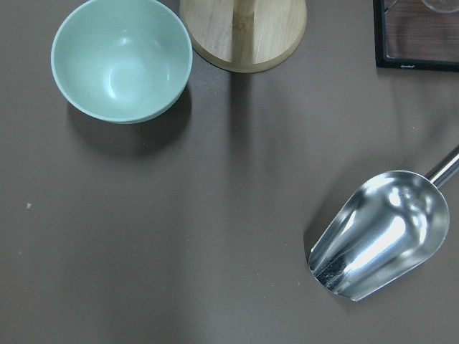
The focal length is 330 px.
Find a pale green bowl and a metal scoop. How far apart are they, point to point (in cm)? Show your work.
Pale green bowl: at (122, 53), depth ~ 36.6 cm
Metal scoop: at (392, 223), depth ~ 34.7 cm
Gap across the image ~ 34.4 cm
Depth gap = 36.6 - 34.7 = 1.9 cm
Straight-line distance = sqrt(gap across the image**2 + depth gap**2) = sqrt(34.4**2 + 1.9**2) = 34.5 cm
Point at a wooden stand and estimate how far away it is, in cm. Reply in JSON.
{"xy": [242, 36], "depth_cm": 38.1}
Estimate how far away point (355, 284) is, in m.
0.339
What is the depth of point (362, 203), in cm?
34.3
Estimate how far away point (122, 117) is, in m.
0.344
